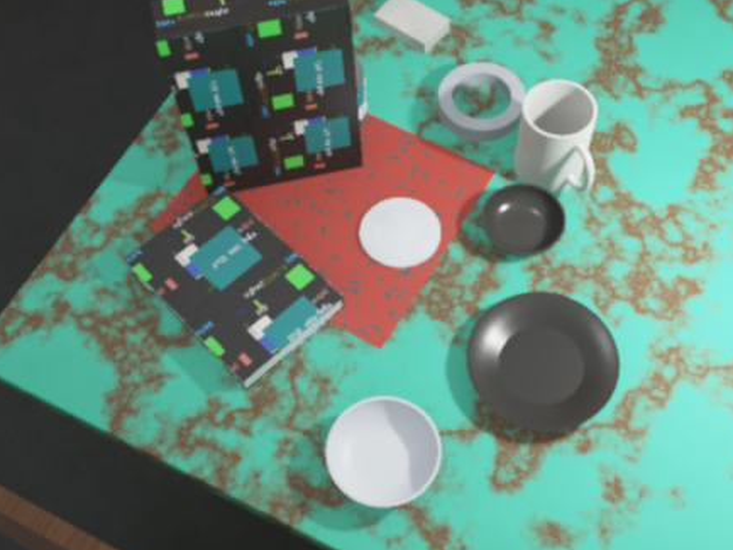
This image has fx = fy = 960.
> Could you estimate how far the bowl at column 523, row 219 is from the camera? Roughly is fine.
Maybe 115 cm.
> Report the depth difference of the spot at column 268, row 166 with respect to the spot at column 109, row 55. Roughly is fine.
Looks like -126 cm.
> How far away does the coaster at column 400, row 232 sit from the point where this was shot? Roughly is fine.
It's 115 cm away.
